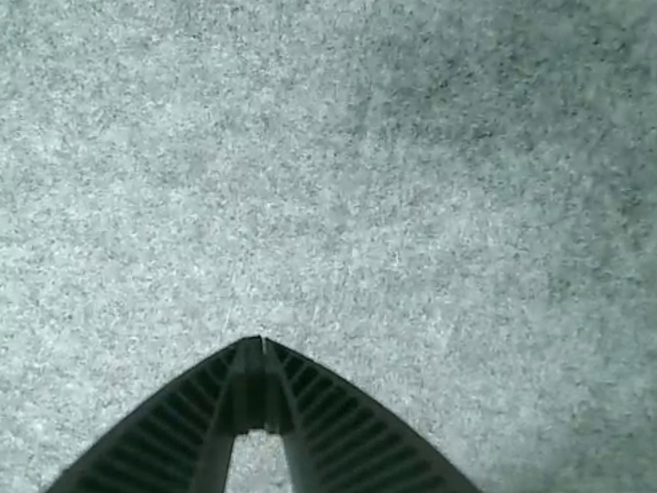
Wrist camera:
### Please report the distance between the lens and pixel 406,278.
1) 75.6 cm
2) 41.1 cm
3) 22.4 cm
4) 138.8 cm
3

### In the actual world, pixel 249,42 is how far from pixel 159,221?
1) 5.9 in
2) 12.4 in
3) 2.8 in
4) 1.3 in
3

